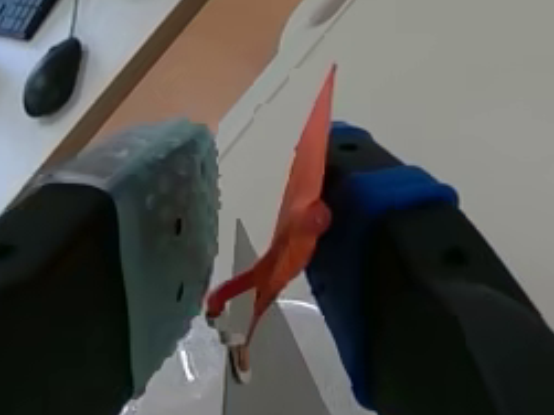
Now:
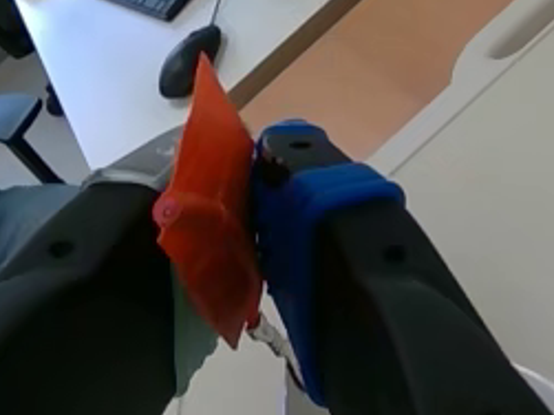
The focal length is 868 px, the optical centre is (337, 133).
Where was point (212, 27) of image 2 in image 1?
[72, 39]
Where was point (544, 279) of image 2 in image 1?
hidden
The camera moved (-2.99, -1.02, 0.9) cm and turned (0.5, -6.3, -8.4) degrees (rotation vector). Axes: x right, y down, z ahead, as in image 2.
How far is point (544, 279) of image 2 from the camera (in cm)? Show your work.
Match in image 1: hidden, so can't triangulate
Depth ≈ 30.4 cm
